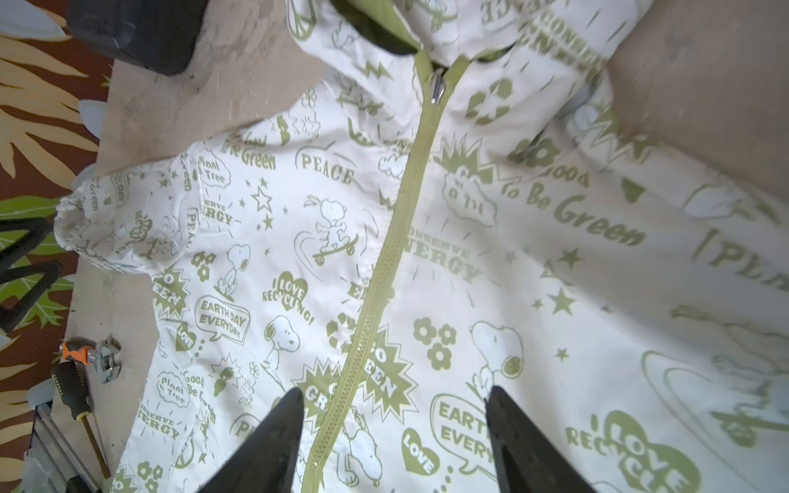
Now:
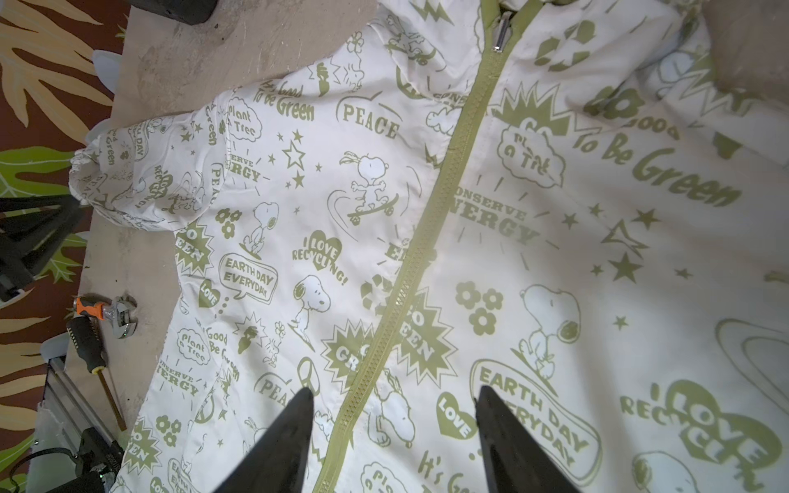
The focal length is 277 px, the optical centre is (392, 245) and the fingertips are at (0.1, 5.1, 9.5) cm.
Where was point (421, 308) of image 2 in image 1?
[383, 345]
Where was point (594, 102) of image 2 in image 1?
[517, 151]
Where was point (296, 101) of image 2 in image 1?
[258, 152]
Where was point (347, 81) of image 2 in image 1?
[306, 131]
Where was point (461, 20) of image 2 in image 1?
[400, 77]
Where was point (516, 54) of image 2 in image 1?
[450, 106]
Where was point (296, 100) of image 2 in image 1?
[259, 150]
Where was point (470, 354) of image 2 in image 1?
[430, 389]
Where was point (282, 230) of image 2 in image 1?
[253, 271]
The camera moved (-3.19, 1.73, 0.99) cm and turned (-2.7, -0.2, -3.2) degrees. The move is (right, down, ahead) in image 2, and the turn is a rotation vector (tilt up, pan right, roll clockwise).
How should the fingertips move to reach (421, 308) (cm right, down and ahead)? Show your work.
Same point in image 1: (383, 345)
Lens distortion: small
With the camera's turn undone = (383, 345) rotated by (2.7, 0.2, 3.2) degrees = (379, 330)
Shift in x = 379 - 421 = -42 px
Pixels from centre = 379 - 392 = -13 px
Depth = (focal length * move right - pixels from centre * move ahead) / shift = (277 * (-3.19) - (-13) * 0.99) / (-42) = (-883.63 - (-12.87)) / (-42) = -870.76 / (-42) = 20.7 cm
Right of the camera ≈ 2.2 cm
Down from the camera ≈ 4.4 cm
From the fingertips = (right, down, depth) - fingertips = (2.2, 4.4, 20.7) - (0.1, 5.1, 9.5) = (2.1, -0.7, 11.2) cm
If I closed now, would that point be between the fingertips? no
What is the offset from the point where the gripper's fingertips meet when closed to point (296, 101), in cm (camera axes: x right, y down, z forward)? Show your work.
Same point in image 1: (258, 152)
Lens distortion: small
With the camera's turn undone = (258, 152) rotated by (2.7, 0.2, 3.2) degrees = (263, 130)
Shift in x = 263 - 296 = -33 px
Pixels from centre = 263 - 392 = -129 px
Depth = (focal length * move right - pixels from centre * move ahead) / shift = (277 * (-3.19) - (-129) * 0.99) / (-33) = (-883.63 - (-127.71)) / (-33) = -755.92 / (-33) = 22.9 cm
Right of the camera ≈ -8.0 cm
Down from the camera ≈ -11.1 cm
From the fingertips = (right, down, depth) - fingertips = (-8.0, -11.1, 22.9) - (0.1, 5.1, 9.5) = (-8.1, -16.2, 13.4) cm
If I closed now, would that point be between the fingertips? no
